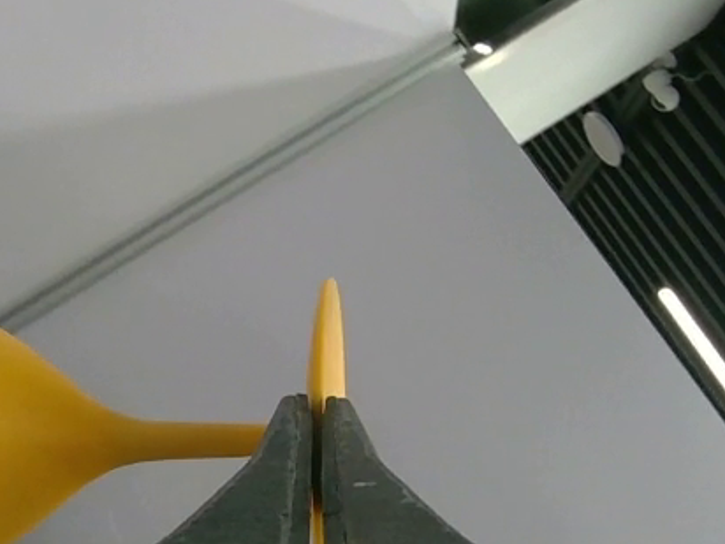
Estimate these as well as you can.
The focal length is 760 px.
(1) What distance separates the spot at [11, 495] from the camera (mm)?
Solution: About 161mm.
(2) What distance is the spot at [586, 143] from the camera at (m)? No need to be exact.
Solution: About 3.08m.
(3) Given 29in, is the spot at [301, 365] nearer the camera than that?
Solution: No.
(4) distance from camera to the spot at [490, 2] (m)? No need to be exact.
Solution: About 1.36m.
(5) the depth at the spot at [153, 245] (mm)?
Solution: About 980mm.
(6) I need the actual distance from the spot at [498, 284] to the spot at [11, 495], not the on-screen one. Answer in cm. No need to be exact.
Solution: About 83cm.
